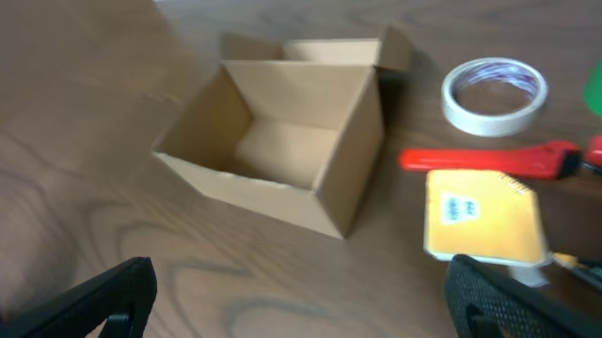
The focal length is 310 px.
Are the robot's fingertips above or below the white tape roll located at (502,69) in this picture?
Below.
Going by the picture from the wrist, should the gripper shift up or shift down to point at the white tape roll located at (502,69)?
Shift up.
